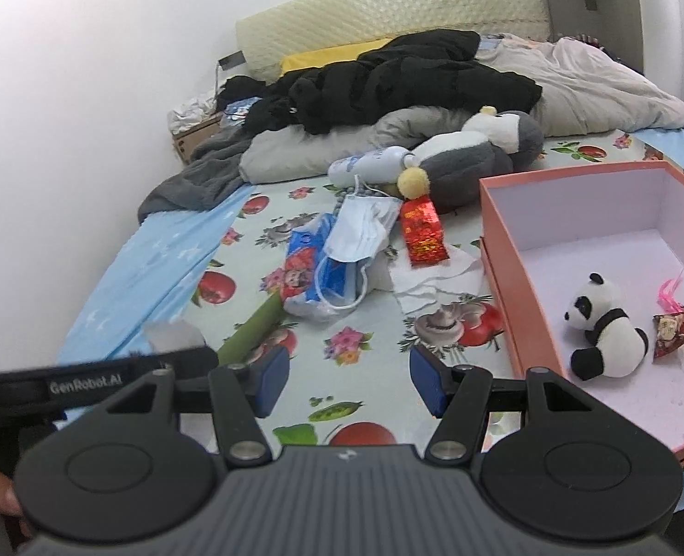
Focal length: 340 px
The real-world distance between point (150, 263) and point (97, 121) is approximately 109 centimeters.
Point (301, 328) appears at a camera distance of 45 centimeters.
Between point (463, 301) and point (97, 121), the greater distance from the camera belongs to point (97, 121).
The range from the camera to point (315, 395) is 37 centimeters.
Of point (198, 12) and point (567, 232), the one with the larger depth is point (198, 12).
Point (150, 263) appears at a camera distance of 70 centimeters.
